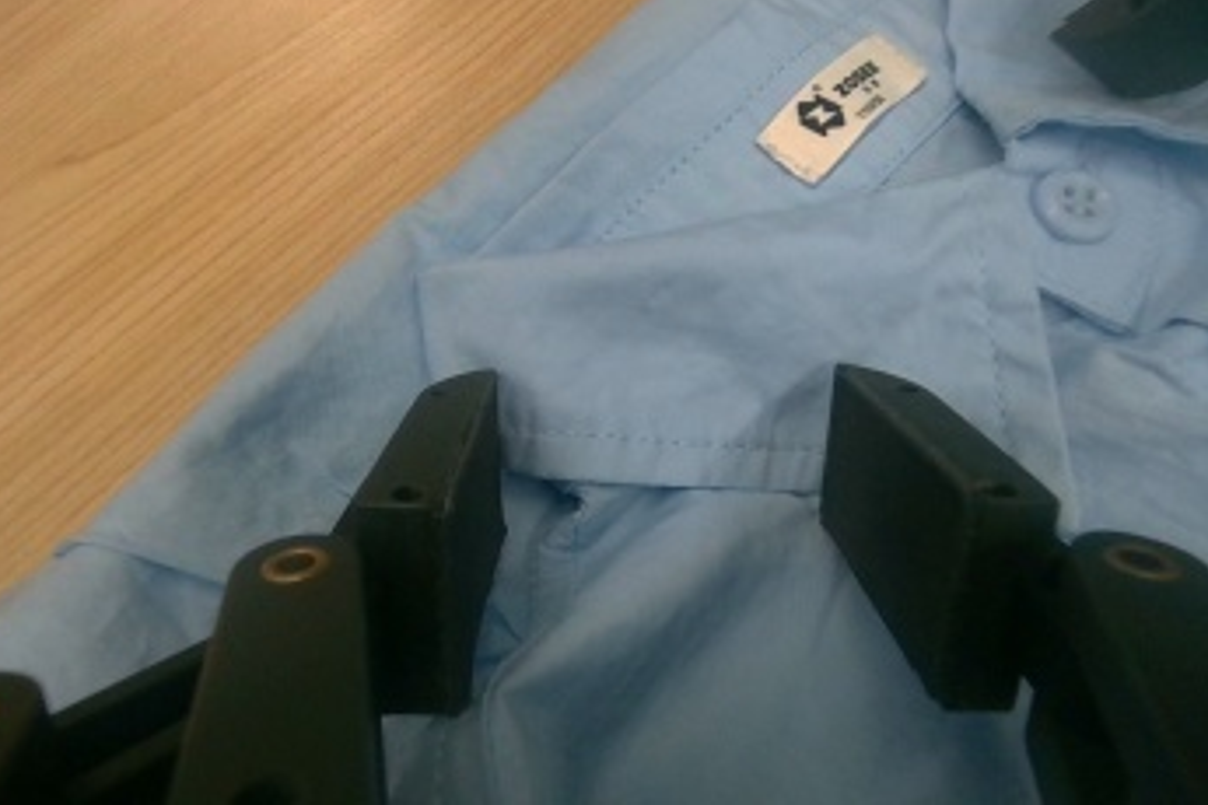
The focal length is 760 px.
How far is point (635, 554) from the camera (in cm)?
9.1
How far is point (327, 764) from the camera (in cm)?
4.7
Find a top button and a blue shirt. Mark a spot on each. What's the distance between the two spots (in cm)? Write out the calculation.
Top button: at (1073, 197), depth ≈ 10.9 cm
Blue shirt: at (625, 267), depth ≈ 10.1 cm
Difference in the image plane ≈ 6.6 cm
Depth difference = 10.9 - 10.1 = 0.8 cm
Distance = √(difference in the image plane² + depth difference²) = √(6.6² + 0.8²) = 6.6 cm
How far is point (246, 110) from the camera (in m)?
0.145
